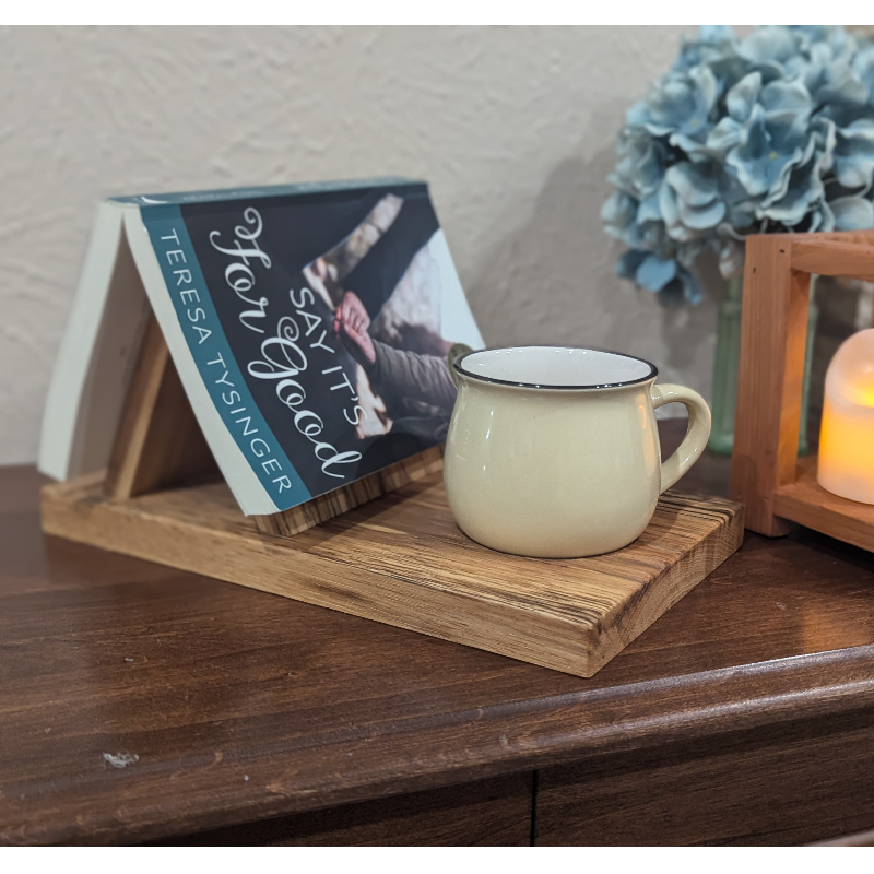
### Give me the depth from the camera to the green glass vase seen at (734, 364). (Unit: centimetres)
That's 81.3 centimetres.

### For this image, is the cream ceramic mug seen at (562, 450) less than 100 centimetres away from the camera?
yes

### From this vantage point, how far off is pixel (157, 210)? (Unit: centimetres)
Roughly 63.0 centimetres from the viewpoint.

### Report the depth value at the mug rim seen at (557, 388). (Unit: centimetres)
Close to 58.1 centimetres.

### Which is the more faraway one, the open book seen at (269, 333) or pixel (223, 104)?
I think pixel (223, 104).

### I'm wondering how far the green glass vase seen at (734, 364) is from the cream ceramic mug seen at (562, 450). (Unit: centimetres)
approx 25.7 centimetres

